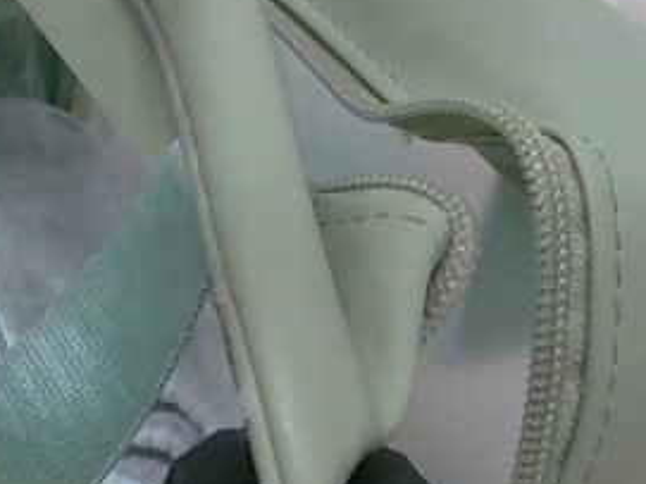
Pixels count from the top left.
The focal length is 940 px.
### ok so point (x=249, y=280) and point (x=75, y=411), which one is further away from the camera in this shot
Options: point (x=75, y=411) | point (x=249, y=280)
point (x=75, y=411)

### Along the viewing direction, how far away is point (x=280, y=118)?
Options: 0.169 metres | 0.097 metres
0.097 metres

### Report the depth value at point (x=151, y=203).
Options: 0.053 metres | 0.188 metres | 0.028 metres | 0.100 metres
0.100 metres

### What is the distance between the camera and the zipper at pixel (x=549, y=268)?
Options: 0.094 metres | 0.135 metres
0.094 metres

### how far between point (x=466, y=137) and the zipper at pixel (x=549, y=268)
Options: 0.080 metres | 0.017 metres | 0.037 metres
0.017 metres

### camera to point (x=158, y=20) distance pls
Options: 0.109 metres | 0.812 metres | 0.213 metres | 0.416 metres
0.109 metres

